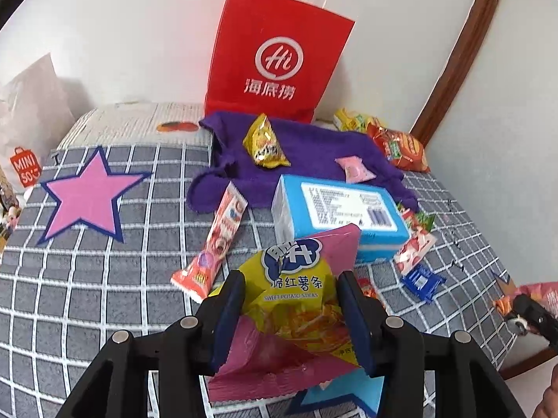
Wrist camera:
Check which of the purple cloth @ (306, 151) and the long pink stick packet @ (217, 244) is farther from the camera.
The purple cloth, I'd say.

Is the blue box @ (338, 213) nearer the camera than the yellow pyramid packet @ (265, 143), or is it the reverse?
The blue box is in front.

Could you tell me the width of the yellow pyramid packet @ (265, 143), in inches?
It's about 2.0 inches across.

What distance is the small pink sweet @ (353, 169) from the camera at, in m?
0.410 metres.

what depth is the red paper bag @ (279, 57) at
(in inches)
Maybe 13.9 inches.

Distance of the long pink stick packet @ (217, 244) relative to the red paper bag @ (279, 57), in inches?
Roughly 13.2 inches in a straight line.

